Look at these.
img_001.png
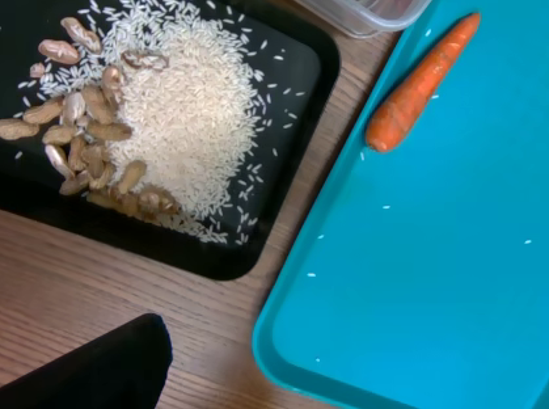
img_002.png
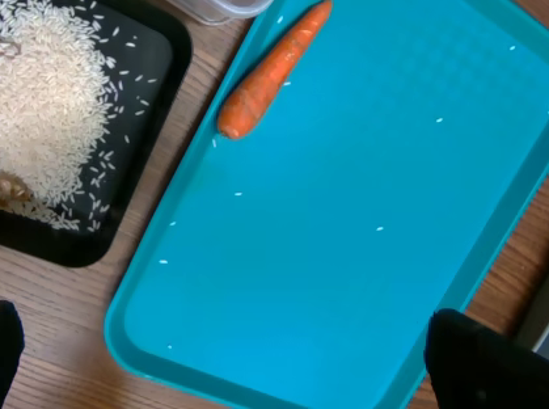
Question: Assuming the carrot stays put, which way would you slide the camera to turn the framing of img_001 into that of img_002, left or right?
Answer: Right.

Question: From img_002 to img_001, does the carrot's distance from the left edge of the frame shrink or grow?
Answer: Grow.

